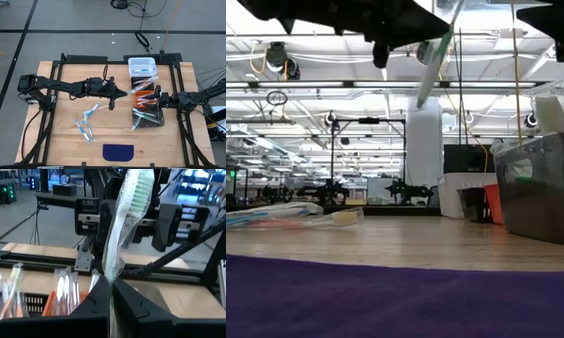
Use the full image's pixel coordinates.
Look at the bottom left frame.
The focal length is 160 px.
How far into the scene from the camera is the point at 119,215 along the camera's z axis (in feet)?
0.351

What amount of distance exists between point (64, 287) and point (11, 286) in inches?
4.35

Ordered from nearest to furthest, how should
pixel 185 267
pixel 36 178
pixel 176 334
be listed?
pixel 176 334, pixel 185 267, pixel 36 178

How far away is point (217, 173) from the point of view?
13.566 ft

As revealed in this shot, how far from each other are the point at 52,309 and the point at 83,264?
0.218m

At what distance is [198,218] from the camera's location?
24.2cm

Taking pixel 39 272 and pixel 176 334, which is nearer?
pixel 176 334

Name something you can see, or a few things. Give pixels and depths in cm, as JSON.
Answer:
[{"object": "wrapped green toothbrush", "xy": [127, 218], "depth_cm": 10.8}]

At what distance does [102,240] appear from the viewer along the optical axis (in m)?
0.237

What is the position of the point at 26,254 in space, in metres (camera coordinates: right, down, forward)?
(-0.305, 0.004, 0.547)

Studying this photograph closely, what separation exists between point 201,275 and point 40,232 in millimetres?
2619

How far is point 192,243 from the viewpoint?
0.252m

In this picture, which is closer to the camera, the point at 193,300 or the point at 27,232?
the point at 193,300

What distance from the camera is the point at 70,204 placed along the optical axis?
2.929 ft

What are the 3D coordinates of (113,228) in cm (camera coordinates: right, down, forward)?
(0.0, -1.6, 10.8)

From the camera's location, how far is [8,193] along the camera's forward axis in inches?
143.86

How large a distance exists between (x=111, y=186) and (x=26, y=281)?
0.355 meters

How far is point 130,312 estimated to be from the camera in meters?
0.069
